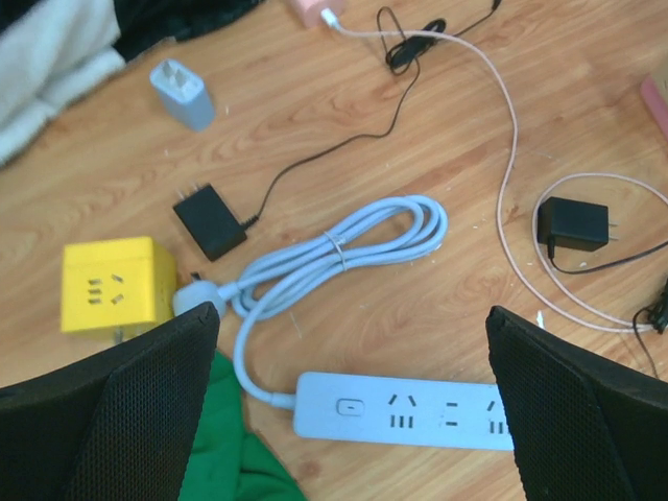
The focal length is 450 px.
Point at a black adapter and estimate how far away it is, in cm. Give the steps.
Pixel: (212, 224)
Opposite edges: (192, 193), (232, 249)
Apparent span = sqrt((232 - 192)^2 + (249 - 193)^2) = 69 px
Physical span ≈ 5.2 cm
Depth = focal length * physical span / apparent span = 450 * 5.2 / 69 = 33.9 cm
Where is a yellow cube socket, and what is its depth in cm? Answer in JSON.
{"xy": [120, 271], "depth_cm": 29.3}
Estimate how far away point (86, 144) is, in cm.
38.0
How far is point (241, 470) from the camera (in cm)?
30.2
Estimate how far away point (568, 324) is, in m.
0.364
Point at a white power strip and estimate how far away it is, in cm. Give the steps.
Pixel: (351, 407)
Opposite edges: (402, 443), (407, 379)
Apparent span = sqrt((407 - 402)^2 + (443 - 379)^2) = 64 px
Physical span ≈ 4.3 cm
Depth = focal length * physical span / apparent span = 450 * 4.3 / 64 = 30.2 cm
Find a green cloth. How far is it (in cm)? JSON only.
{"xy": [234, 469], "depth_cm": 29.0}
